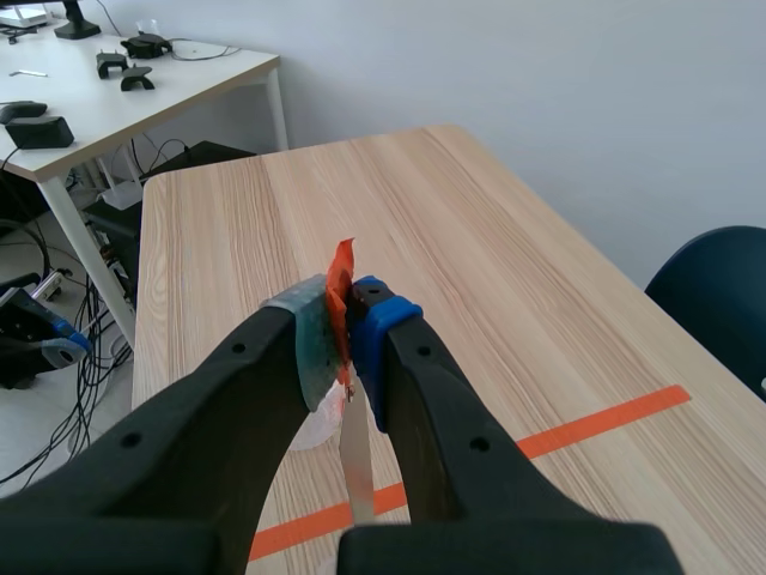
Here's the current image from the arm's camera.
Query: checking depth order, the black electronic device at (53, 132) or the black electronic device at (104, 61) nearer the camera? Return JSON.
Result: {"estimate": "black electronic device at (53, 132)"}
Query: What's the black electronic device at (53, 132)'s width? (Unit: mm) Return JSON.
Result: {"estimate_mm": 55}
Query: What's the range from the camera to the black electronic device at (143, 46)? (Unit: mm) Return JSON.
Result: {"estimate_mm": 1229}
